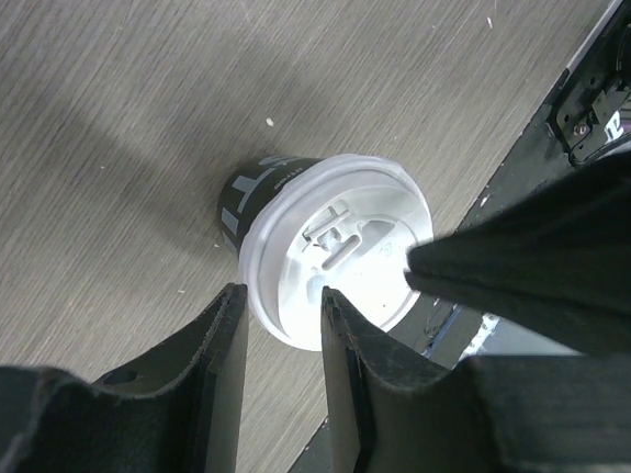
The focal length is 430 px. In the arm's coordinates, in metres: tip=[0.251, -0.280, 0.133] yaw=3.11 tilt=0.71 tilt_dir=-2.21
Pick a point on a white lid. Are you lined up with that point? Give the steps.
White lid: pixel (339, 228)
Going straight down, the gripper lands at: (261, 273)
Offset right in the image: about 0.033 m
Offset up in the image: about 0.015 m
Image right, in the arm's axes = (cos(yaw), sin(yaw)) = (cos(3.11), sin(3.11)) = (-1.000, 0.032)
Image up, in the arm's axes = (-sin(yaw), cos(yaw)) = (-0.032, -1.000)
Move = offset right * image right + offset up * image up = 0.033 * (-1.000, 0.032) + 0.015 * (-0.032, -1.000) = (-0.033, -0.014) m
Goal = tip + move = (0.251, -0.280) + (-0.033, -0.014) = (0.218, -0.294) m
Length of the move = sqrt((-0.033)^2 + (-0.014)^2) = 0.036 m
Lined up (within 0.02 m)? 0.036 >= 0.02, so no
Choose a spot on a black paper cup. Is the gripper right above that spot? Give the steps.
Black paper cup: pixel (256, 182)
Going straight down, the gripper lands at: (261, 273)
Offset right in the image: about 0.021 m
Offset up in the image: about 0.025 m
Image right, in the arm's axes = (cos(yaw), sin(yaw)) = (cos(3.11), sin(3.11)) = (-1.000, 0.032)
Image up, in the arm's axes = (-sin(yaw), cos(yaw)) = (-0.032, -1.000)
Move = offset right * image right + offset up * image up = 0.021 * (-1.000, 0.032) + 0.025 * (-0.032, -1.000) = (-0.022, -0.024) m
Goal = tip + move = (0.251, -0.280) + (-0.022, -0.024) = (0.229, -0.304) m
Length of the move = sqrt((-0.022)^2 + (-0.024)^2) = 0.033 m
Lined up (within 0.02 m)? 0.033 >= 0.02, so no
